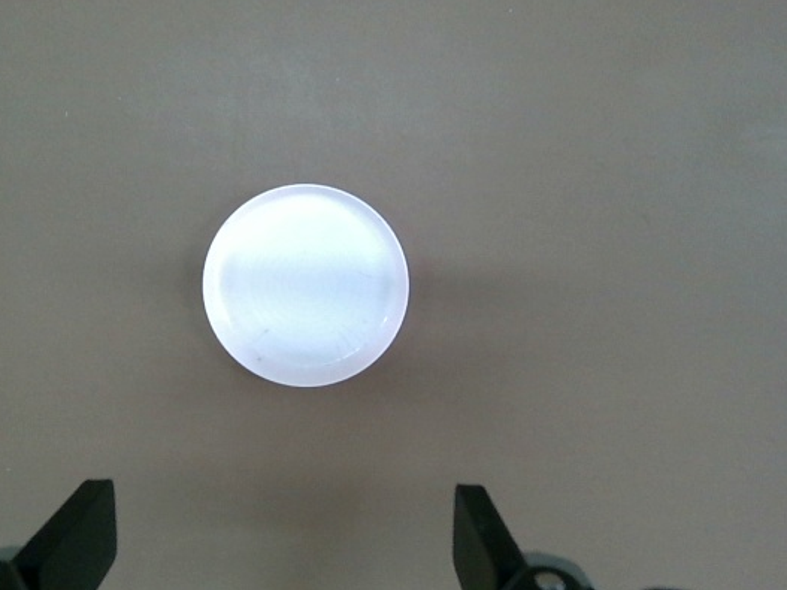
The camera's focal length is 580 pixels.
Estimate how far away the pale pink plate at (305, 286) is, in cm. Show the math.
True size ≈ 18.6 cm
Edge pixels: (232, 358), (377, 213)
Apparent size = sqrt((377 - 232)^2 + (358 - 213)^2) = 205 px
Depth = focal length * true size / apparent size = 580 * 18.6 / 205 = 52.6 cm
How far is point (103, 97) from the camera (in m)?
0.51
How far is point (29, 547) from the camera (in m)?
0.12
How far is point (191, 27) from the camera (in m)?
0.50
